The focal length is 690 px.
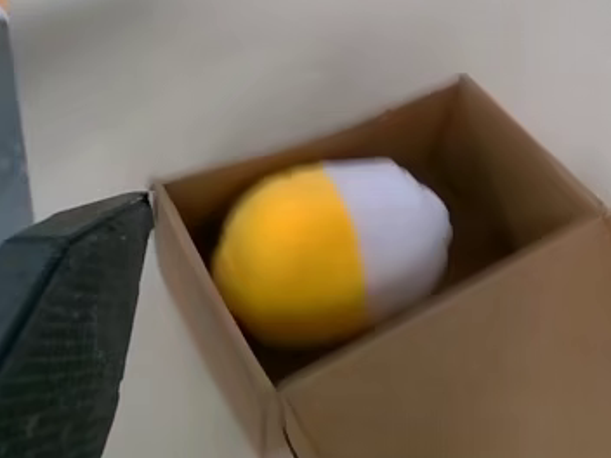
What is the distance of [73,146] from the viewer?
1.138 ft

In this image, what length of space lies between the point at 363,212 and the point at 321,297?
0.115 ft

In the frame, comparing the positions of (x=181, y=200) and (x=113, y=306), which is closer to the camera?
(x=113, y=306)

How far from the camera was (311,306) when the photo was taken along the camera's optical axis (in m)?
0.252

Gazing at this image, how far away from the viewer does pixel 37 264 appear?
0.073m

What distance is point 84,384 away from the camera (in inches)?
3.11

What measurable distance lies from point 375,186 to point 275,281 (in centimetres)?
5.5

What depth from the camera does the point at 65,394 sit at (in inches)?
2.92

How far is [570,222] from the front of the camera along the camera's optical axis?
0.269 meters

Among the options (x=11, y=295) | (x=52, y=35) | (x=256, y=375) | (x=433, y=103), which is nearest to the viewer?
(x=11, y=295)

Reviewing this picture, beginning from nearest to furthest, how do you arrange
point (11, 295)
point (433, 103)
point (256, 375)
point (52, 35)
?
point (11, 295), point (256, 375), point (433, 103), point (52, 35)

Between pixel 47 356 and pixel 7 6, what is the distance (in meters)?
0.403

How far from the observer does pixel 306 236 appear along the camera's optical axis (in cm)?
24.9

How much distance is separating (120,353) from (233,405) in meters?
0.174

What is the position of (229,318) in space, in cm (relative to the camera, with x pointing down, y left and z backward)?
(2.8, 2.4, -22.4)

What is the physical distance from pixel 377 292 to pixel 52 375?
0.194 m

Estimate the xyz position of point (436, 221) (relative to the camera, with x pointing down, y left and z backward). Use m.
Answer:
(-0.003, -0.052, -0.271)

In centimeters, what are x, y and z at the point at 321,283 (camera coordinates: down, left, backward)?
(1.9, -0.6, -24.9)

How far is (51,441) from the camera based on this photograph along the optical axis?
71 millimetres

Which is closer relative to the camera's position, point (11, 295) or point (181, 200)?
point (11, 295)

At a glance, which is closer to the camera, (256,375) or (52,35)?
(256,375)

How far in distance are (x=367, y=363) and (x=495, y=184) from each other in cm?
12.4

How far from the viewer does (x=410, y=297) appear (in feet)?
0.881
